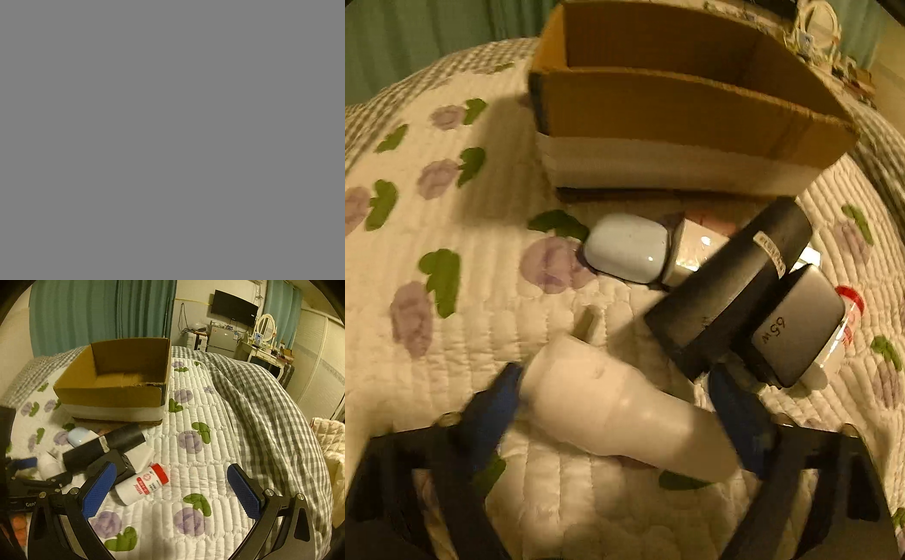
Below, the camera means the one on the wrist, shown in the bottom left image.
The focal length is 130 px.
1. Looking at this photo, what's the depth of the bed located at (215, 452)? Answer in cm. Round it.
22
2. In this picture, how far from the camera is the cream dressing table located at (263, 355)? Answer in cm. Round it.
138
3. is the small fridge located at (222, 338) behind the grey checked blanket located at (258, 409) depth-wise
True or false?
true
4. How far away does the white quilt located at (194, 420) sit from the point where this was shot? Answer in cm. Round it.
27
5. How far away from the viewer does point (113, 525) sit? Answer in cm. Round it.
13
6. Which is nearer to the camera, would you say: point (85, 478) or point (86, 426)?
point (85, 478)
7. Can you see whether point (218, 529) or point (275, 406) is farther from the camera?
point (275, 406)
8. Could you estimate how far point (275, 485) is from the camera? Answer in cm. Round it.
15
